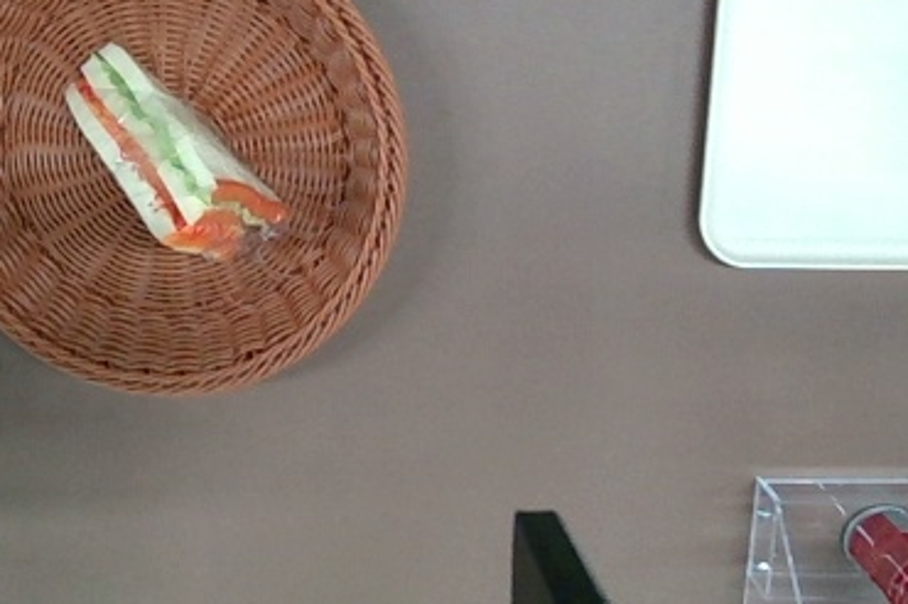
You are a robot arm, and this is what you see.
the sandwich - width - 59 millimetres
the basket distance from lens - 590 millimetres
